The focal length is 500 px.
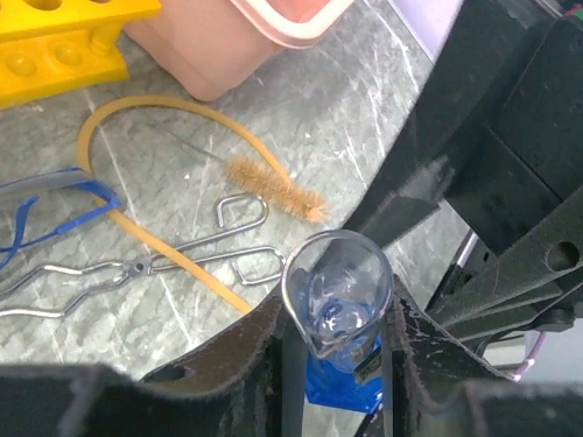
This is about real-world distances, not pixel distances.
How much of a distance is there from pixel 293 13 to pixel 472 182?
0.384m

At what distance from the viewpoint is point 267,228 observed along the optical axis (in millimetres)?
440

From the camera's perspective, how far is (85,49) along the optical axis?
38.7 cm

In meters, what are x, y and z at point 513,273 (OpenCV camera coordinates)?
(0.067, 0.017, 0.143)

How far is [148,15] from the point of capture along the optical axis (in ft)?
1.107

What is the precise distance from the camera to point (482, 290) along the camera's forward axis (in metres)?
0.150

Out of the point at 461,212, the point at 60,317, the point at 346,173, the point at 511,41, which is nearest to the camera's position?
the point at 511,41

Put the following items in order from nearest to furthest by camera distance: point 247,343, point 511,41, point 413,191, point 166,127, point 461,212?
1. point 247,343
2. point 511,41
3. point 413,191
4. point 461,212
5. point 166,127

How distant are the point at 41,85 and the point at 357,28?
355mm

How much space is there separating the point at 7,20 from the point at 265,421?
0.927ft

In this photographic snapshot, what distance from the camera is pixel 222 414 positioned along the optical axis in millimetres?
60

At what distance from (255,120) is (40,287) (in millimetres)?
221

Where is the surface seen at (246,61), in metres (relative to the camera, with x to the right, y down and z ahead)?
(-0.030, -0.110, 0.360)

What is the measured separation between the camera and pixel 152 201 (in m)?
0.395

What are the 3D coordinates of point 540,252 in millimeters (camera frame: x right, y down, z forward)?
(73, 10, 138)

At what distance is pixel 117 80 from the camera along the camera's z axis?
408mm

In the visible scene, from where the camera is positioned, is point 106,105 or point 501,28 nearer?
point 501,28

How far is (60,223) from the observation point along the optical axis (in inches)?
14.10

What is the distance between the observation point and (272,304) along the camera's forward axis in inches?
4.47

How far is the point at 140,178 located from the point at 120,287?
83 millimetres

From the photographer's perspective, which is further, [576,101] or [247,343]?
[576,101]

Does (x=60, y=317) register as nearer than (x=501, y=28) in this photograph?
No

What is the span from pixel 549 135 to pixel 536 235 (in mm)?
33
